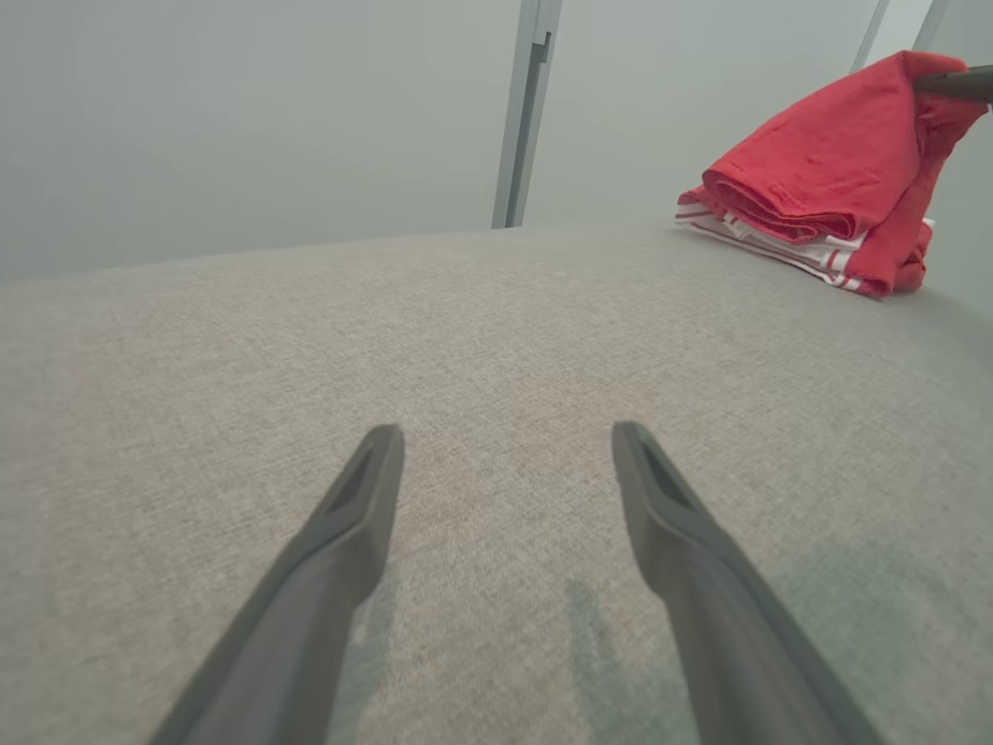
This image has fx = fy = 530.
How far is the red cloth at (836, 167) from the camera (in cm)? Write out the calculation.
Physical size ≈ 15.2 cm
Endpoints: (799, 243), (891, 56)
Size in the image = sqrt((891 - 799)^2 + (243 - 56)^2) = 208 px
Distance from the camera = focal length * physical size / size in the image = 530 * 15.2 / 208 = 38.7 cm
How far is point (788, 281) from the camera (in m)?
0.373
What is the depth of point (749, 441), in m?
0.197
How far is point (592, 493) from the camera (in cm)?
16.1
